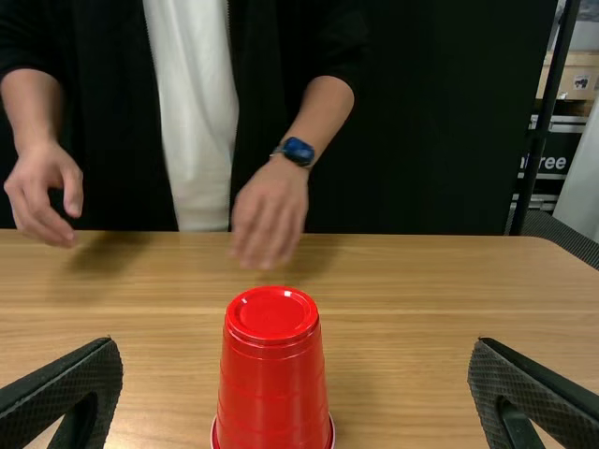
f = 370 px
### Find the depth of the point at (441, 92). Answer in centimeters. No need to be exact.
74 centimeters

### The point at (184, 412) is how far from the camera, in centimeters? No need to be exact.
30 centimeters

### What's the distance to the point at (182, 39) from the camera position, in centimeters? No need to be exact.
52 centimeters

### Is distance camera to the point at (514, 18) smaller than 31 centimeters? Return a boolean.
false

